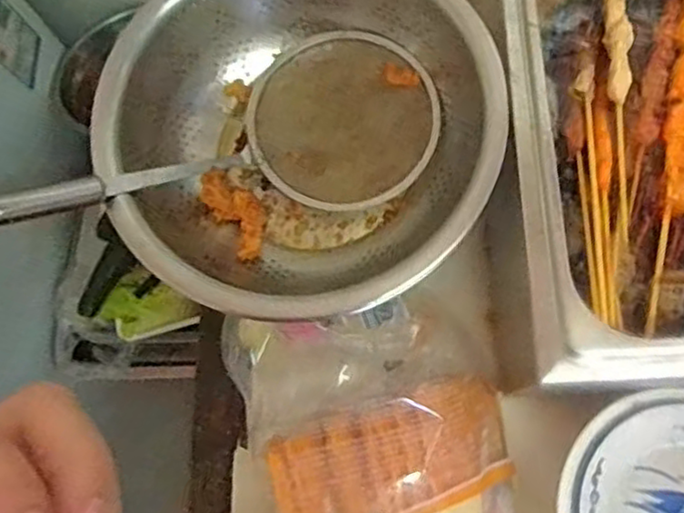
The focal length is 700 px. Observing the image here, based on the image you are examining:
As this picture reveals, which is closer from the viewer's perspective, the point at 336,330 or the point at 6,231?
the point at 336,330

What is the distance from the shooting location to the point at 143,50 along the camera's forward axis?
49.2 cm

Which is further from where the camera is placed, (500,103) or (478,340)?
(478,340)

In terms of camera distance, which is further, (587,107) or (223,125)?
(223,125)

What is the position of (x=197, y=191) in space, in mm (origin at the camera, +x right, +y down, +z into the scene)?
(-106, -50, 530)

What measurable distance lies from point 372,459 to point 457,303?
0.151 metres

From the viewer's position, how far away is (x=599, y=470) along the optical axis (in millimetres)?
442

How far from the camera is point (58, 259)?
82.0 cm

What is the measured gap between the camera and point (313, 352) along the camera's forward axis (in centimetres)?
51.3

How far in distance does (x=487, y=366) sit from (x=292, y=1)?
316 mm

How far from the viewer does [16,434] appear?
0.206 m

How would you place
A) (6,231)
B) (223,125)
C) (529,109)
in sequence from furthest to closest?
1. (6,231)
2. (223,125)
3. (529,109)

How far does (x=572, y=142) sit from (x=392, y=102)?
136 millimetres

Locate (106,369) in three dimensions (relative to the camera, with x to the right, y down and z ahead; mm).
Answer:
(-249, 120, 785)

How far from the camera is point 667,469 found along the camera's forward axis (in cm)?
44.1

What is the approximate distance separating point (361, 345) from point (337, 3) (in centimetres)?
25.7

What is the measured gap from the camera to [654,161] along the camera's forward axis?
1.570 ft

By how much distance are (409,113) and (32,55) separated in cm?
47.4

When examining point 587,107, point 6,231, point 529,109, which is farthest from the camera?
point 6,231

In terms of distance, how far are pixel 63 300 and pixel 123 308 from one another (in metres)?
0.107

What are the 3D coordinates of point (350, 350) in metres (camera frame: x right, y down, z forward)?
(0.008, 0.069, 0.519)

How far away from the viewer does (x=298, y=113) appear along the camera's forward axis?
52.7 centimetres

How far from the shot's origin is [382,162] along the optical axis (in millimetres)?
515
